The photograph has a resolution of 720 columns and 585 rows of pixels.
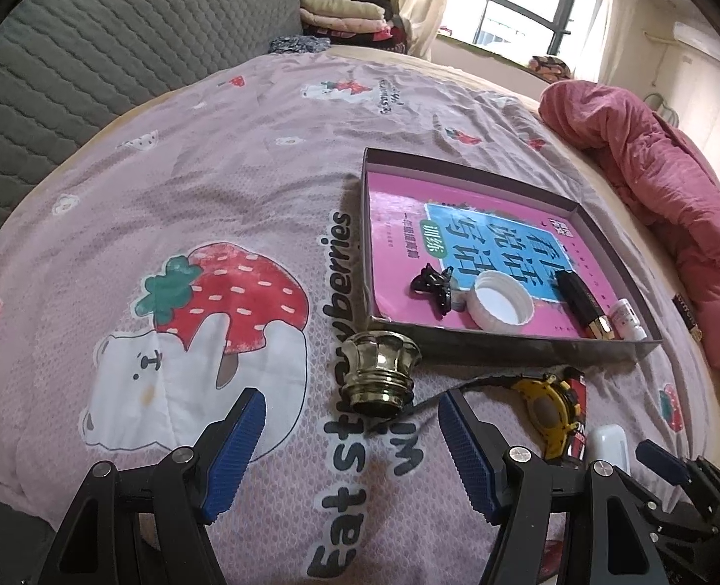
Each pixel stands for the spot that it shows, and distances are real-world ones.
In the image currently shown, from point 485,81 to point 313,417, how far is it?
5.752ft

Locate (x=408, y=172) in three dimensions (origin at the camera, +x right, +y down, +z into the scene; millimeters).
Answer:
(54, -133, 318)

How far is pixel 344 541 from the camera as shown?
0.363 feet

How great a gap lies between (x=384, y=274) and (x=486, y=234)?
129 mm

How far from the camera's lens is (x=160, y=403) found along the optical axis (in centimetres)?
13.4

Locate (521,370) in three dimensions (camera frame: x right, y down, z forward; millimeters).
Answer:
(114, 53, 189)

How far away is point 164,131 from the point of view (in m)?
0.326

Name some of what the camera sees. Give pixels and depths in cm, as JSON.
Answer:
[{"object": "bedspread", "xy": [186, 211], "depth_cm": 23.5}, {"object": "white lid", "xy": [500, 305], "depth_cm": 20.5}, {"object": "shallow grey box", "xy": [508, 345], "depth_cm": 16.9}, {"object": "brass knob", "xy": [382, 369], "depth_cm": 14.3}, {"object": "black hair clip", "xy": [432, 282], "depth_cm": 20.0}]

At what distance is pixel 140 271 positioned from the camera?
18.1cm

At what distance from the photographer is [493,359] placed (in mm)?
182

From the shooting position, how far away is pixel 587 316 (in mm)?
207

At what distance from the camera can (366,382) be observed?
0.142 meters

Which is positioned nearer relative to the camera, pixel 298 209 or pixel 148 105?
pixel 298 209

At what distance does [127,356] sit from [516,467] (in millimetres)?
198

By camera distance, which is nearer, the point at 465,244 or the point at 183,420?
the point at 183,420

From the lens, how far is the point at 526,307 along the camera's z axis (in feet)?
0.658

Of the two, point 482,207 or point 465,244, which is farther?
point 482,207

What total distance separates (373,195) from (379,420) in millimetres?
209
